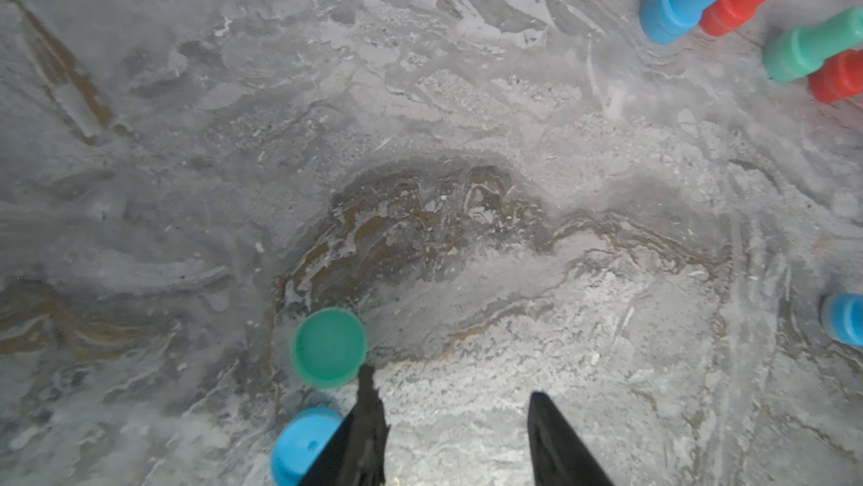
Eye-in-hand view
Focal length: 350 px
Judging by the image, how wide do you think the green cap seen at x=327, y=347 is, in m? 0.026 m
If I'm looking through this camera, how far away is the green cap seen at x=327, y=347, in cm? 12.8 cm
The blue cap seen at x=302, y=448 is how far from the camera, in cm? 12.2 cm
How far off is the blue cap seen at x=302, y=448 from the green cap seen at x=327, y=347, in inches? 1.3 in
